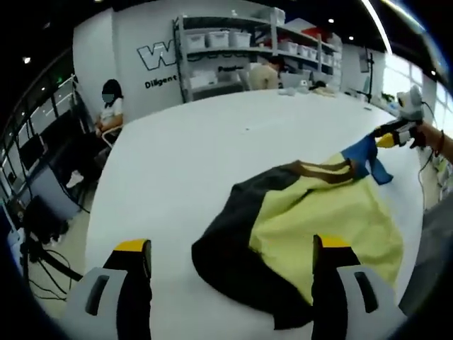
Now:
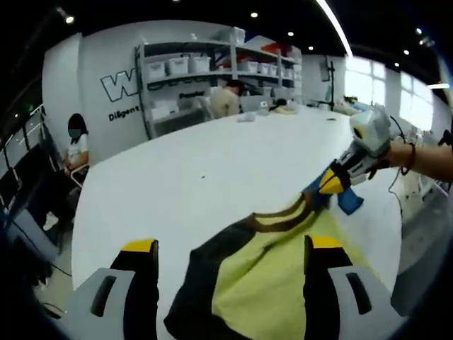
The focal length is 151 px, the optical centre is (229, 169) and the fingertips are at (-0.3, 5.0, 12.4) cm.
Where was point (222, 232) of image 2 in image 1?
[265, 172]
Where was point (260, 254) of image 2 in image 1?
[304, 194]
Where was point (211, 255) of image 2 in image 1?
[256, 187]
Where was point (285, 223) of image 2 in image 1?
[328, 175]
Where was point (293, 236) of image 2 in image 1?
[332, 189]
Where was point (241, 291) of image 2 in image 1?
[284, 222]
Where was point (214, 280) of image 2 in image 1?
[258, 208]
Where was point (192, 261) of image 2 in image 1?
[233, 194]
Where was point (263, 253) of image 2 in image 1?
[306, 194]
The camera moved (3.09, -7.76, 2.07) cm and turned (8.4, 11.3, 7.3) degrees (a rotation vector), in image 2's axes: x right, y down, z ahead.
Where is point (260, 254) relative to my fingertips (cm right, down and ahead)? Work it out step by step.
Match in image 1: (304, 194)
Lens distortion: too large to triangulate
Estimated depth ≈ 21.4 cm
Right of the camera ≈ 5.1 cm
Down from the camera ≈ 13.8 cm
From the fingertips = (right, down, depth) - fingertips = (5.1, 13.8, 21.4) - (-0.3, 5.0, 12.4) = (5.4, 8.8, 9.0) cm
Between the fingers? no
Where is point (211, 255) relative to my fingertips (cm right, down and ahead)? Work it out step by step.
Match in image 1: (256, 187)
Lens distortion: too large to triangulate
Estimated depth ≈ 21.5 cm
Right of the camera ≈ -3.0 cm
Down from the camera ≈ 13.9 cm
From the fingertips = (right, down, depth) - fingertips = (-3.0, 13.9, 21.5) - (-0.3, 5.0, 12.4) = (-2.7, 8.9, 9.1) cm
Between the fingers? no
